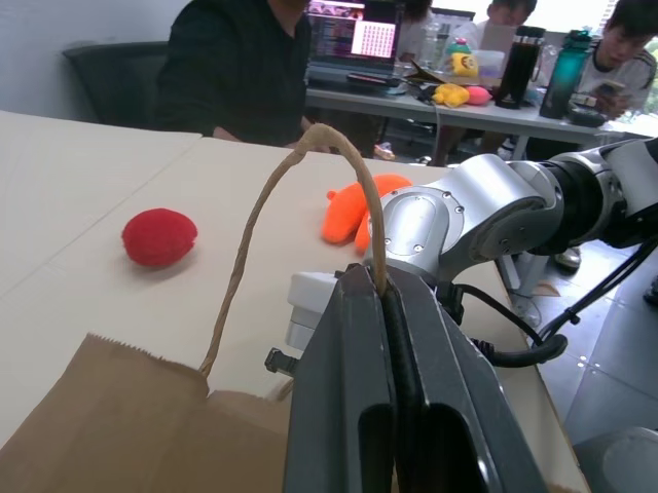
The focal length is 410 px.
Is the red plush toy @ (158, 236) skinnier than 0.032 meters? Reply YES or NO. NO
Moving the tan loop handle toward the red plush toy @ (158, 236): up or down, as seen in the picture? down
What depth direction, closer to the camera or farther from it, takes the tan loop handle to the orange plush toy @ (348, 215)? farther
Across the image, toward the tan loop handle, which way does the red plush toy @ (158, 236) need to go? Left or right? right
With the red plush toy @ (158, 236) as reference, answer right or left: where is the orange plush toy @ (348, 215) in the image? right
